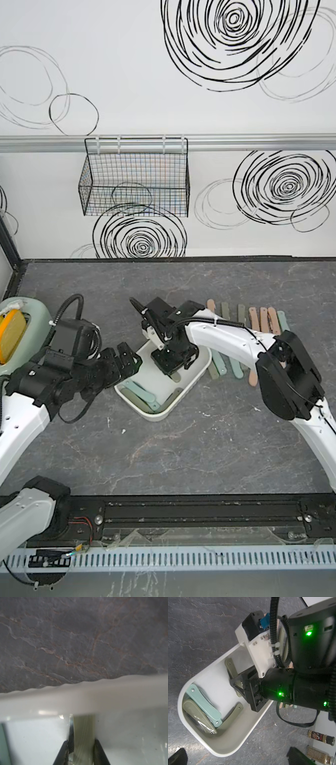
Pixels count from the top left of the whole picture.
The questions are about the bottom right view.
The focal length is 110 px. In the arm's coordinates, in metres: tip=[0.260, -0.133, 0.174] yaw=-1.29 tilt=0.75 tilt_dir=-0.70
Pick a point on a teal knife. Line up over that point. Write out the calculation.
Teal knife: at (203, 705)
Spot straight below the gripper: (191, 714)
Offset right in the picture ≈ 0.024 m
Offset up in the picture ≈ 0.013 m
Picture right, in the arm's axes = (cos(yaw), sin(yaw)) = (cos(-1.29), sin(-1.29)) = (0.277, -0.961)
Picture up, in the arm's axes = (-sin(yaw), cos(yaw)) = (0.961, 0.277)
Move = offset right × picture right + offset up × picture up = 0.024 × (0.277, -0.961) + 0.013 × (0.961, 0.277) = (0.019, -0.019) m
New position = tip + move = (0.260, -0.133) + (0.019, -0.019) = (0.279, -0.152) m
Distance to move = √(0.019² + (-0.019)²) = 0.027 m
Already lined up (within 0.02 m)? 0.027 ≥ 0.02, so no
